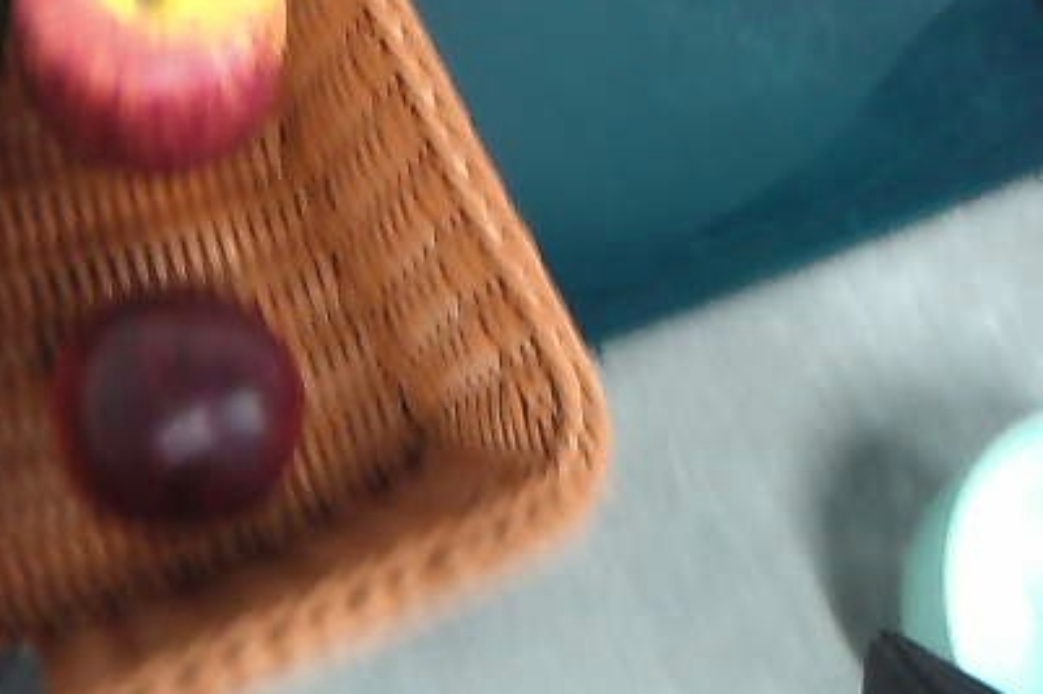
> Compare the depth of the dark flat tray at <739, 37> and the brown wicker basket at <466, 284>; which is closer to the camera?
the brown wicker basket
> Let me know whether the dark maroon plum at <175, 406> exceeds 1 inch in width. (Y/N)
Y
